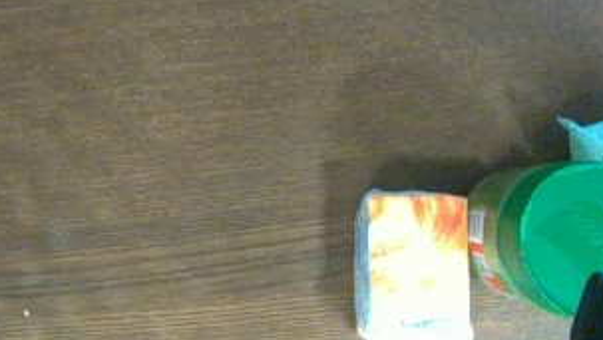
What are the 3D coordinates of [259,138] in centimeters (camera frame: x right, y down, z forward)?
(-2.4, -1.8, 36.4)

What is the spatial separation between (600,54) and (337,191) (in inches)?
6.57

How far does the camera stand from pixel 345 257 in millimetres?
363

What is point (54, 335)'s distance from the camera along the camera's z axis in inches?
13.73

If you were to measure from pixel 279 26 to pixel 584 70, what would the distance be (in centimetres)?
17.2

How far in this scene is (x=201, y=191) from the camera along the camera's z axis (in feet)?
1.179

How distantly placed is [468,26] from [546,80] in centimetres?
5.2

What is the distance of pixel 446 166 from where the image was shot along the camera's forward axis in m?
0.370

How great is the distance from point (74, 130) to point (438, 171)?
205 millimetres

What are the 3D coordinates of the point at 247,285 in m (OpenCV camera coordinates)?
(-0.030, 0.062, 0.358)

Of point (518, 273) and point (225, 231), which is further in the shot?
point (225, 231)

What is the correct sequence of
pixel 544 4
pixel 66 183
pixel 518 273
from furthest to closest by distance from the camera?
pixel 544 4 > pixel 66 183 > pixel 518 273

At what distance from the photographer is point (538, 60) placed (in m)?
0.378

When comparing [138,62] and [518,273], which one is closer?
[518,273]

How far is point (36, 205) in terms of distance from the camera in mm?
352

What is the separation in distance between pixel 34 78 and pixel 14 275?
0.112 m

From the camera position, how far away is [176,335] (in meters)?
0.354

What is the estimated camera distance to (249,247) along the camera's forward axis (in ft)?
1.179

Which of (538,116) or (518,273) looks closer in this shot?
(518,273)

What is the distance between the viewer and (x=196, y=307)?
355 mm

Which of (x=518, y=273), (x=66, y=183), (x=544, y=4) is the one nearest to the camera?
(x=518, y=273)

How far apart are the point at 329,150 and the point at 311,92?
34mm

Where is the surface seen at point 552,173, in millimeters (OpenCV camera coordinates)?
(103, 1, 287)
